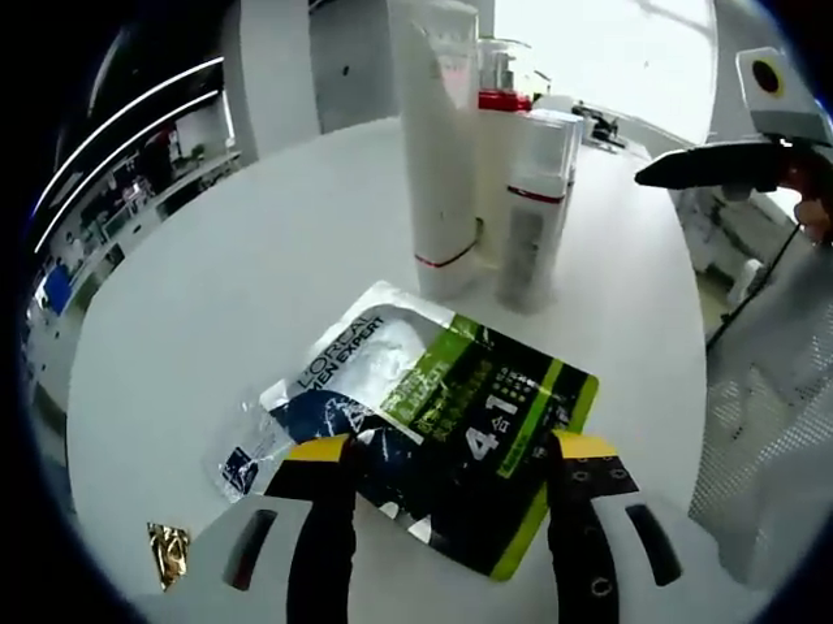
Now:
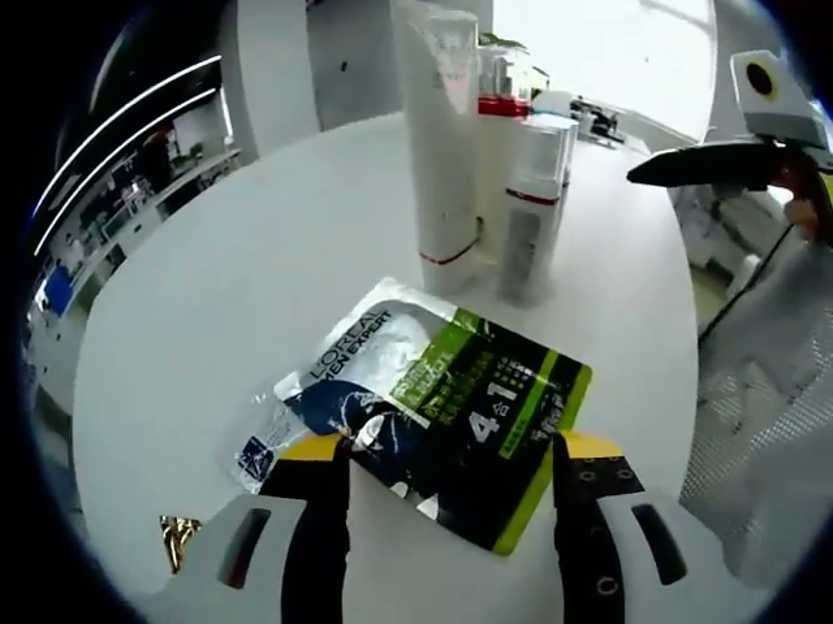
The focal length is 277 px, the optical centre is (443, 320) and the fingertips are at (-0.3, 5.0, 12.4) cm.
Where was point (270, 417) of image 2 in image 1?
[256, 427]
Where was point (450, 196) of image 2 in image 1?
[448, 195]
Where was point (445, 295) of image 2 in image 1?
[442, 300]
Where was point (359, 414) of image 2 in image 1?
[348, 427]
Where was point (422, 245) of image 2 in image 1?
[418, 246]
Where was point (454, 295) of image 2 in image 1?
[452, 300]
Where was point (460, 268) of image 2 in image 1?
[458, 271]
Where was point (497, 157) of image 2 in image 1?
[498, 154]
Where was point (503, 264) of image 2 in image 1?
[503, 266]
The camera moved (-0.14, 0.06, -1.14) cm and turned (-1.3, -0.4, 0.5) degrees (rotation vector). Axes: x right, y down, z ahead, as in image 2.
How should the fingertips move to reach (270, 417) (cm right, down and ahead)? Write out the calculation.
Match in image 1: (256, 427)
Lens distortion: too large to triangulate
Depth by eye ≈ 13.8 cm
Right of the camera ≈ -10.7 cm
Down from the camera ≈ 6.0 cm
Offset = (right, down, depth) - fingertips = (-10.7, 6.0, 13.8) - (-0.3, 5.0, 12.4) = (-10.4, 1.0, 1.4) cm
If I closed now, would that point be between the fingertips? no
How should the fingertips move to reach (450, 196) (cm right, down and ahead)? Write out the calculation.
Match in image 1: (448, 195)
Lens distortion: small
Corrected for the turn = (448, 195) rotated by (1.3, 0.4, -0.5) degrees = (449, 187)
Parallax in y = 187 - 196 = -9 px, too small to triangulate
Depth by eye ≈ 14.0 cm
Right of the camera ≈ 0.4 cm
Down from the camera ≈ -6.7 cm
Offset = (right, down, depth) - fingertips = (0.4, -6.7, 14.0) - (-0.3, 5.0, 12.4) = (0.7, -11.7, 1.6) cm
If I closed now, would that point be between the fingertips? no
